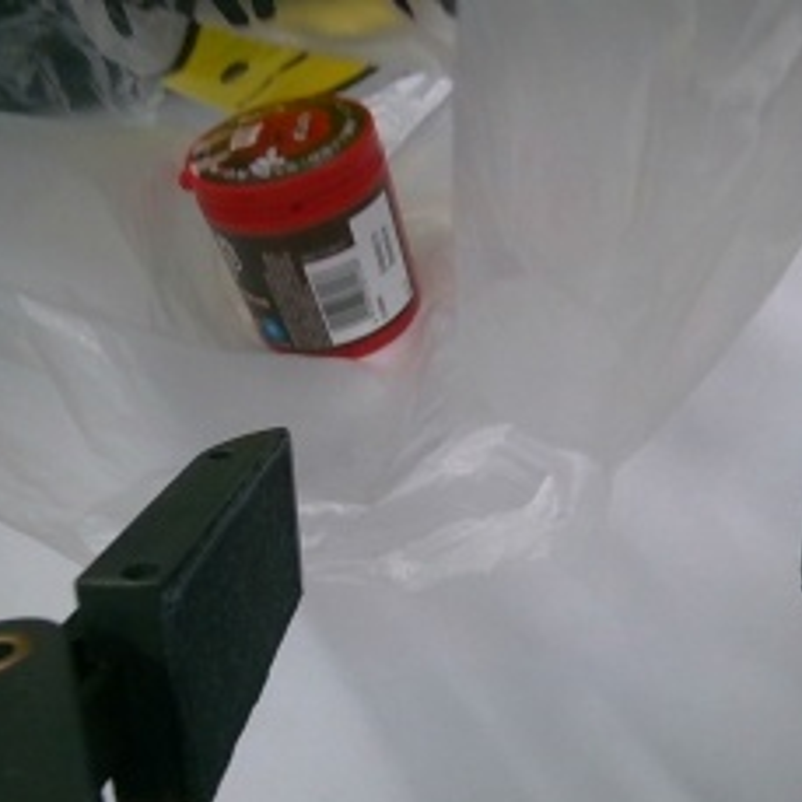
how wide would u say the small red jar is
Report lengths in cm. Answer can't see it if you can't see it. Approx. 6.0 cm
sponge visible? No
